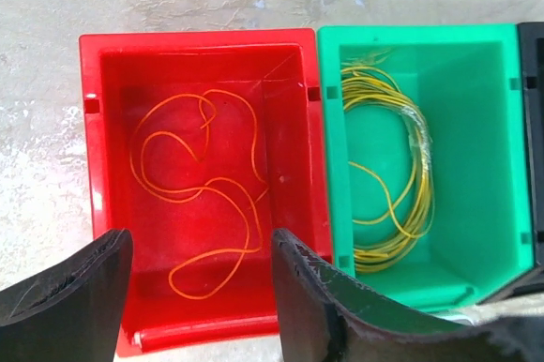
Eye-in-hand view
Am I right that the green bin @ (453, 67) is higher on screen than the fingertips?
yes
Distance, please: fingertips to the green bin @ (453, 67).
21.8 cm
